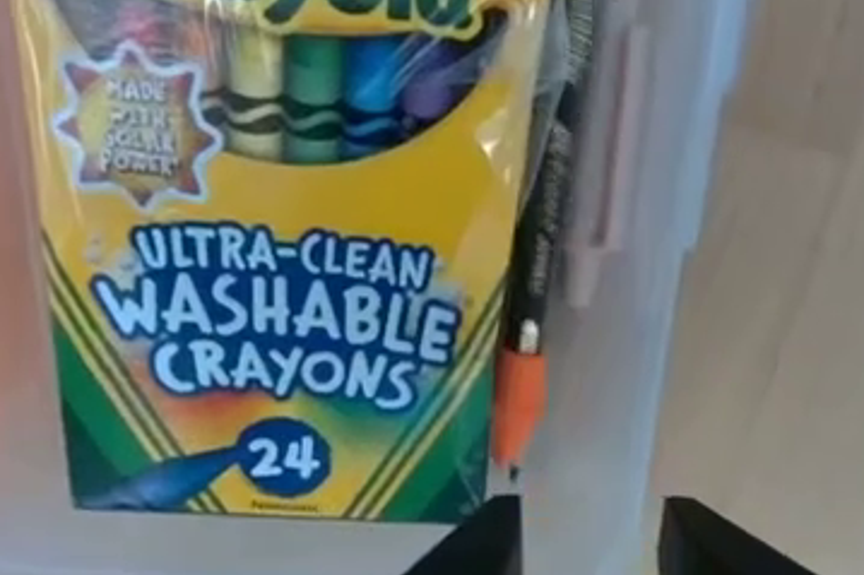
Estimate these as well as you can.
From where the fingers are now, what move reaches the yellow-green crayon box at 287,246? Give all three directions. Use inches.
left by 1.8 inches; up by 1.5 inches; forward by 0.8 inches
